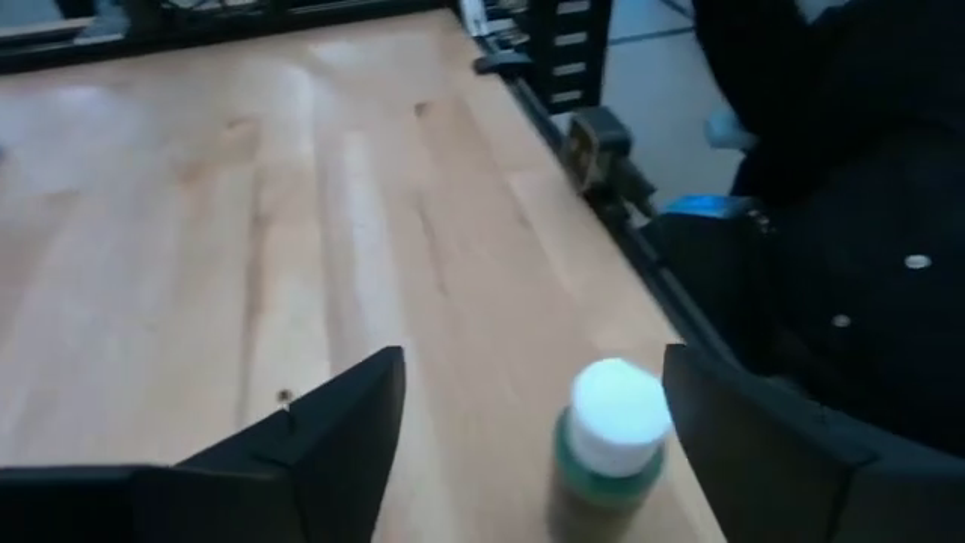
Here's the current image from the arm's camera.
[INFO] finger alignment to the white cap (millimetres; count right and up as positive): 23, -23
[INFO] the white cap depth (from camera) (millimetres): 124
